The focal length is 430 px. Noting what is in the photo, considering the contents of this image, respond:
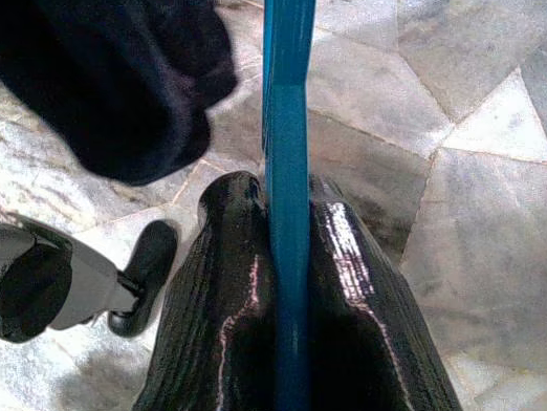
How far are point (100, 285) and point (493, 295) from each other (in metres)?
0.56

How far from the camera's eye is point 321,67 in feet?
2.42

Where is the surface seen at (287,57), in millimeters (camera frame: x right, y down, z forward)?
(2, -25, 70)

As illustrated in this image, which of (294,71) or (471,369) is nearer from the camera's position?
(294,71)

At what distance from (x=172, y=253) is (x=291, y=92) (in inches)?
25.14

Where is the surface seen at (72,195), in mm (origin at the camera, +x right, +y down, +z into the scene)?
(-353, -18, 726)

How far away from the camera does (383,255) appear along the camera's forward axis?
0.07 metres

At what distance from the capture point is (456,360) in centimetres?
65.1

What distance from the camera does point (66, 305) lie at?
1.287 ft

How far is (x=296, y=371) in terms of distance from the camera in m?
0.06

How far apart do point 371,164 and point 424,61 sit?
0.673 ft

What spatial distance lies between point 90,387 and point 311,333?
727 millimetres

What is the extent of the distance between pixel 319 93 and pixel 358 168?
0.15 meters

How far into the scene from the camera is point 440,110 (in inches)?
27.77

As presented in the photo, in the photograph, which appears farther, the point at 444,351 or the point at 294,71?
the point at 444,351

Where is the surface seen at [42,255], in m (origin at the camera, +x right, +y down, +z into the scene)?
(-0.199, 0.043, 0.356)

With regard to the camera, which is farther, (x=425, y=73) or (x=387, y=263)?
(x=425, y=73)

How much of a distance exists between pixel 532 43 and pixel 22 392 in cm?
102.2

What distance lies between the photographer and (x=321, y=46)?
2.445ft

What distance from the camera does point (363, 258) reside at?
0.205 ft

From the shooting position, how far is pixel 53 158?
74.2 centimetres
